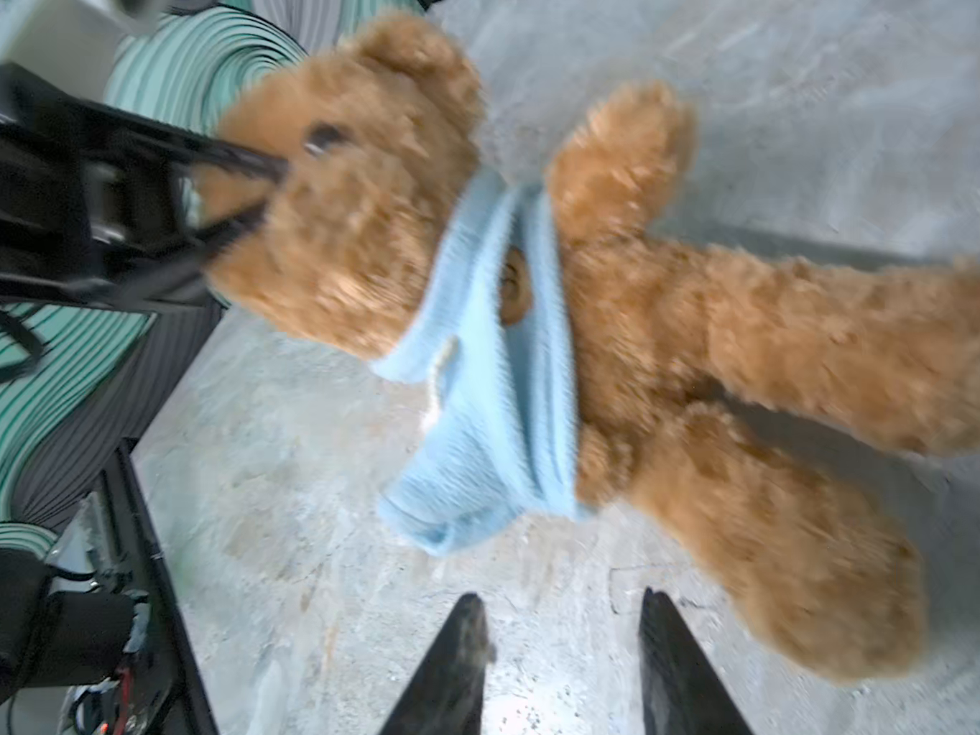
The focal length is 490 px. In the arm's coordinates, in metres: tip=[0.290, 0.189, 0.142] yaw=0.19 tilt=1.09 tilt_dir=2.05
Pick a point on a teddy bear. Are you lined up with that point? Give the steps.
Teddy bear: pixel (920, 359)
Spot straight below the gripper: (720, 638)
Gap right in the image ≈ 0.085 m
Gap up in the image ≈ 0.062 m
Image right, in the arm's axes = (cos(yaw), sin(yaw)) = (cos(0.19), sin(0.19)) = (0.982, 0.189)
Image up, in the arm's axes = (-sin(yaw), cos(yaw)) = (-0.189, 0.982)
Move = gap right × image right + gap up × image up = 0.085 × (0.982, 0.189) + 0.062 × (-0.189, 0.982) = (0.072, 0.077) m
Goal = tip + move = (0.290, 0.189) + (0.072, 0.077) = (0.362, 0.266) m
Distance to move = √(0.072² + 0.077²) = 0.105 m
Lined up (within 0.02 m)? 0.105 ≥ 0.02, so no
